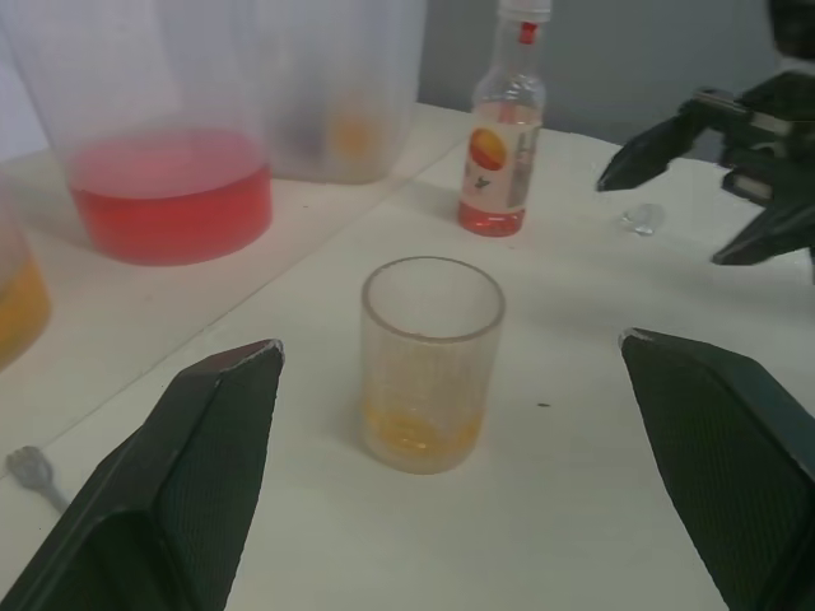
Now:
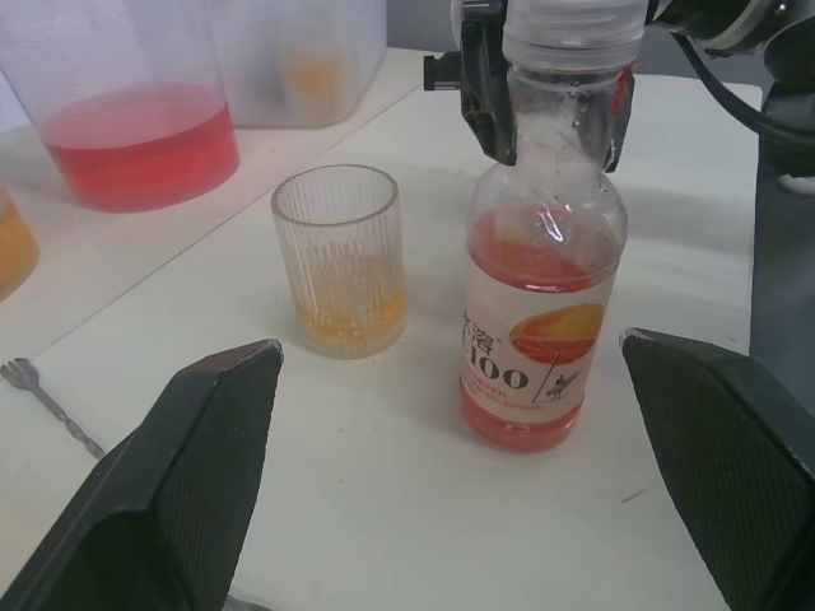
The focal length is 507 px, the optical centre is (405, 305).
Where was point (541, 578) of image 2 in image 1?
out of view
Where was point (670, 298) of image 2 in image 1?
hidden
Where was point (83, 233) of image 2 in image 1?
[101, 287]
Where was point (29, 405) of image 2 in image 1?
[39, 511]
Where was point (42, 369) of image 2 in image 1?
[56, 463]
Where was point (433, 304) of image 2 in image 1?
[502, 407]
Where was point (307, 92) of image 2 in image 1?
[348, 148]
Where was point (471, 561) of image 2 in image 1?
out of view
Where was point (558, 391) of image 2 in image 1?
hidden
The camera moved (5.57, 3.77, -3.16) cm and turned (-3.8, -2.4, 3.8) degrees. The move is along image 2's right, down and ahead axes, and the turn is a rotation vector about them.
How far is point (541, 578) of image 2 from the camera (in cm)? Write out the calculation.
Match in image 1: out of view, so can't triangulate
Depth: about 20.2 cm
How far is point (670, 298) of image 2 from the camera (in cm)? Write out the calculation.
Match in image 1: hidden, so can't triangulate
Depth: about 32.6 cm
